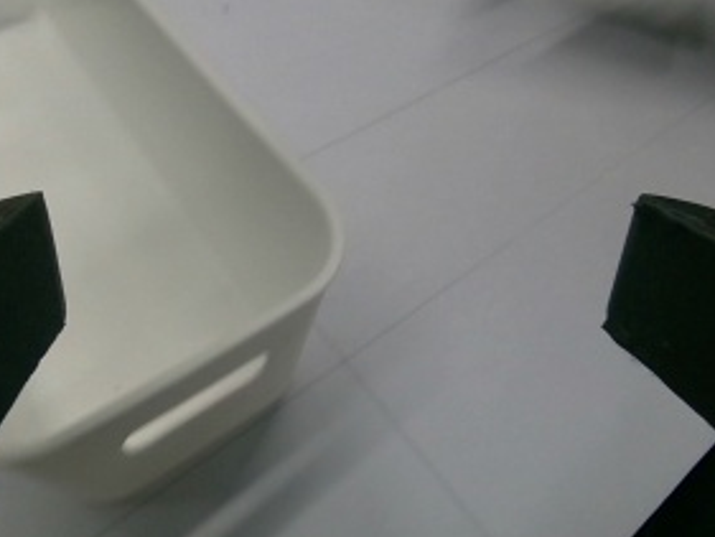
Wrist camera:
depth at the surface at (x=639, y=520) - 207 millimetres
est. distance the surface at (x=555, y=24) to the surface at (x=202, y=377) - 337 millimetres
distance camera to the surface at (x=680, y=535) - 208 millimetres
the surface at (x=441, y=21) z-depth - 341 millimetres
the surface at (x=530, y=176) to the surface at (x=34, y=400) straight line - 243 millimetres
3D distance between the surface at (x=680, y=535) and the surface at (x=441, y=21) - 286 millimetres
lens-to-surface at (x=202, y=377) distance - 117 millimetres
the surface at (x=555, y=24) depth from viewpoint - 357 millimetres
